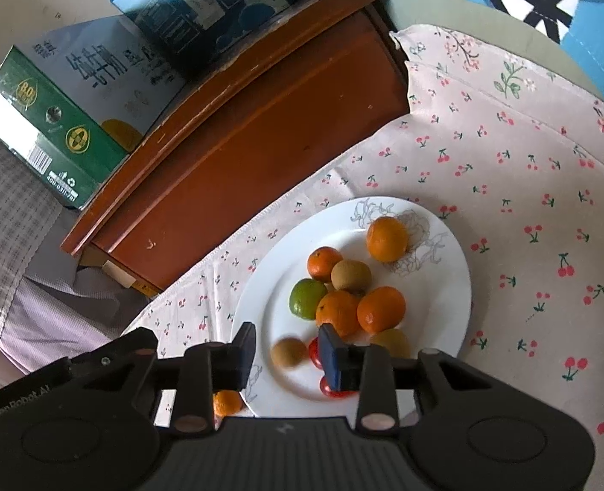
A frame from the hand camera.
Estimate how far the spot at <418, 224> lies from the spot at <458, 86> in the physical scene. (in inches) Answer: About 5.3 in.
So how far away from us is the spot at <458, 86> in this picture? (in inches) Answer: About 9.2 in.
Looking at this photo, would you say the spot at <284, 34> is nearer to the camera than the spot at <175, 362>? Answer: No.
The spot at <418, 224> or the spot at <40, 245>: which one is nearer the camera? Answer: The spot at <418, 224>.
